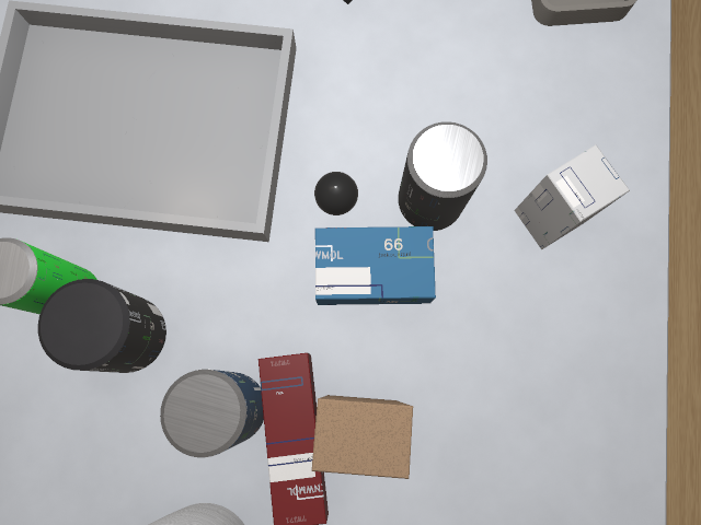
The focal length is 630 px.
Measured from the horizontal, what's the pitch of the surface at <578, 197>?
0 deg
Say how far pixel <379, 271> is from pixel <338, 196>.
8 cm
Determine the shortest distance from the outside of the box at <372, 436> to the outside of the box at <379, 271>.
9 cm
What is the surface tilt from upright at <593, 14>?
1 deg
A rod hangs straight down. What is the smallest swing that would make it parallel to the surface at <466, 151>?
90 deg
